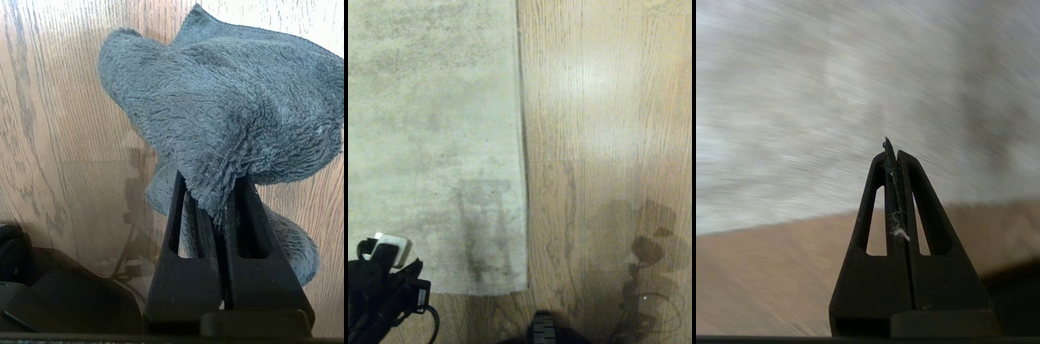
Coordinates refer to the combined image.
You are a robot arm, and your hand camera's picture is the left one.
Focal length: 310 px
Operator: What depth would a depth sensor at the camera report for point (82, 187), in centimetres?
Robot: 52.2 centimeters
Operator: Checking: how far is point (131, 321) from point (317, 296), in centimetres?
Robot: 32.9 centimeters
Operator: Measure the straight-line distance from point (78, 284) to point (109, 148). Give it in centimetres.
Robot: 22.4 centimeters
